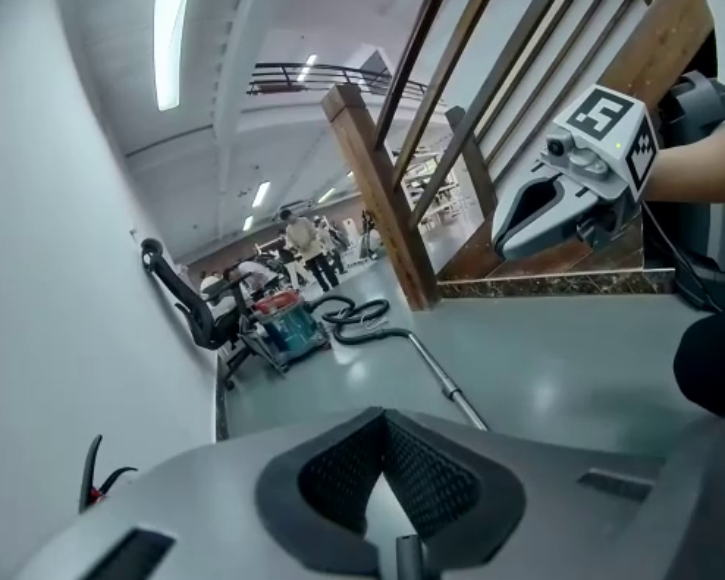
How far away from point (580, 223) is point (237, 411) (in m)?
1.48

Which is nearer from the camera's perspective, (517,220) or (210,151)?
(517,220)

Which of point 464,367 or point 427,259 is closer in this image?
point 464,367

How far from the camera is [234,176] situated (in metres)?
3.68

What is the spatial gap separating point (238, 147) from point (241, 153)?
190 mm

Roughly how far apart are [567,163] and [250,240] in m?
6.44

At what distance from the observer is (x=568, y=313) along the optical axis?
0.65m

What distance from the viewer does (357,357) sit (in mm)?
1100

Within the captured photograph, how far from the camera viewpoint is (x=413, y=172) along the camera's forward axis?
4.38 metres

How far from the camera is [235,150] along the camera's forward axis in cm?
305.3

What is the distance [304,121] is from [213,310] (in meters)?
2.97

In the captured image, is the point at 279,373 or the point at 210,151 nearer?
the point at 279,373

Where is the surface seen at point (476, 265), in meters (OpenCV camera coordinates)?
(0.568, -0.132, 1.025)

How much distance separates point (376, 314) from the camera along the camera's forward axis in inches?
57.57

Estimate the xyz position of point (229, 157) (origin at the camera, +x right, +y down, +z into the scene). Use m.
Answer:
(-1.979, -1.961, 2.805)

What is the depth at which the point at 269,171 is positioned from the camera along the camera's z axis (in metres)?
4.10

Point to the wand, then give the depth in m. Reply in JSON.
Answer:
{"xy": [451, 389], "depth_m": 0.597}

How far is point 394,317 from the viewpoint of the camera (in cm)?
136.1
